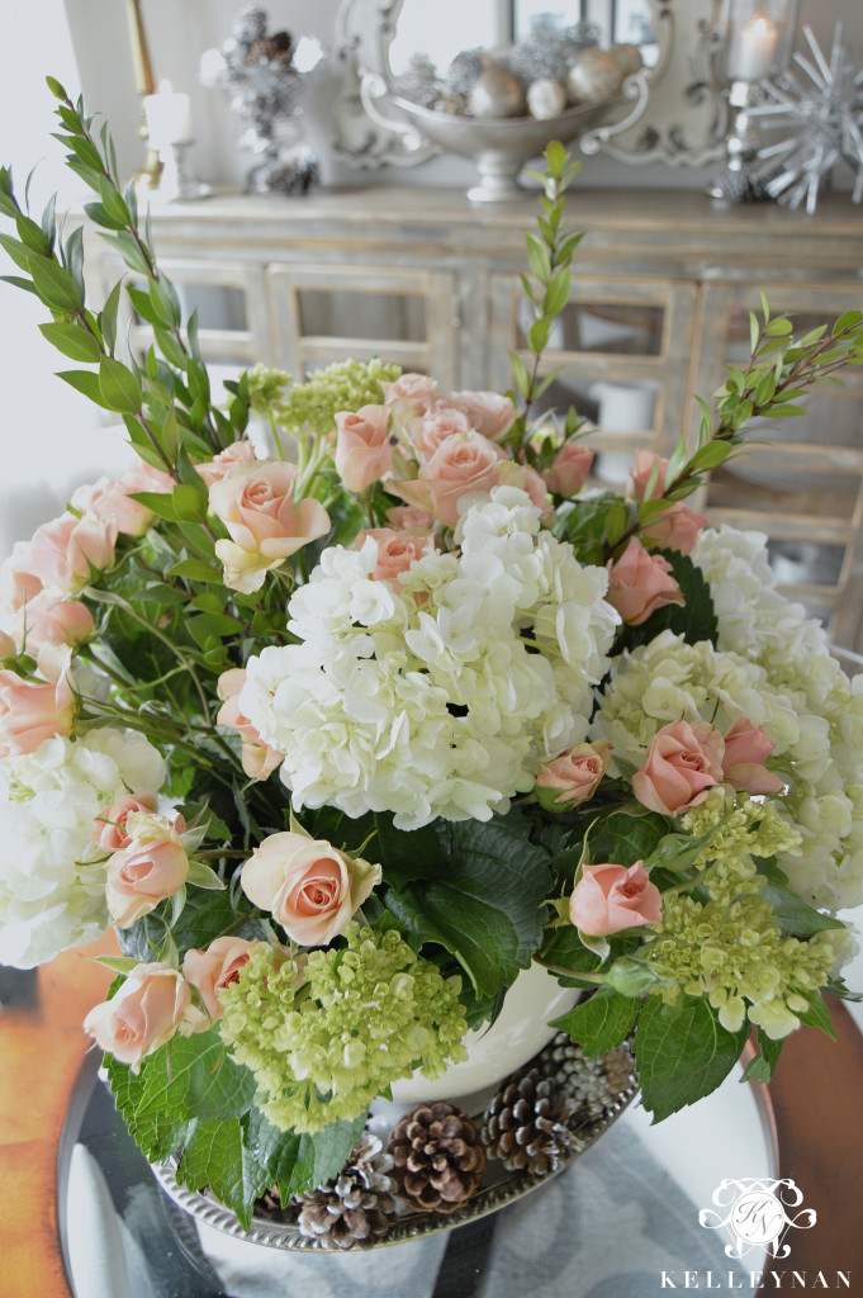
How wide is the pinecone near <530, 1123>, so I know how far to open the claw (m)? roughly 0.052m
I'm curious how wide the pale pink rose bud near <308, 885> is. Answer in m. roughly 0.050m
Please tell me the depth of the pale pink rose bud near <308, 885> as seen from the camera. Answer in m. roughly 0.486m
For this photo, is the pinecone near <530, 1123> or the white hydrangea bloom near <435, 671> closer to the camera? the white hydrangea bloom
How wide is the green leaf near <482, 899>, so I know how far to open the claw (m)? roughly 0.077m
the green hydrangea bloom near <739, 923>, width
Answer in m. roughly 0.102m
